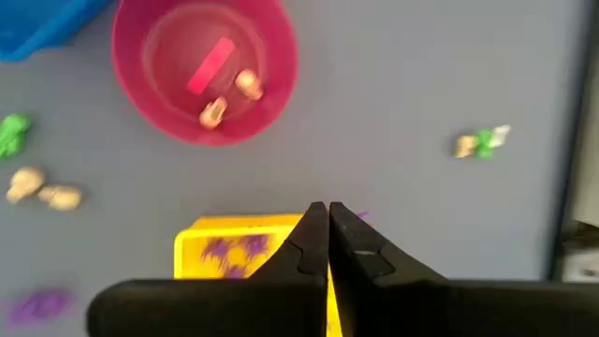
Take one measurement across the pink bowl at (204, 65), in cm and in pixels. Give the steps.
Real size ≈ 11.6 cm
Opposite edges: (117, 73), (296, 73)
Apparent size = 296 - 117 = 179 px
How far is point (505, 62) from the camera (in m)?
0.334
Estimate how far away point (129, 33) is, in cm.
19.4
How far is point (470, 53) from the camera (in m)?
0.316
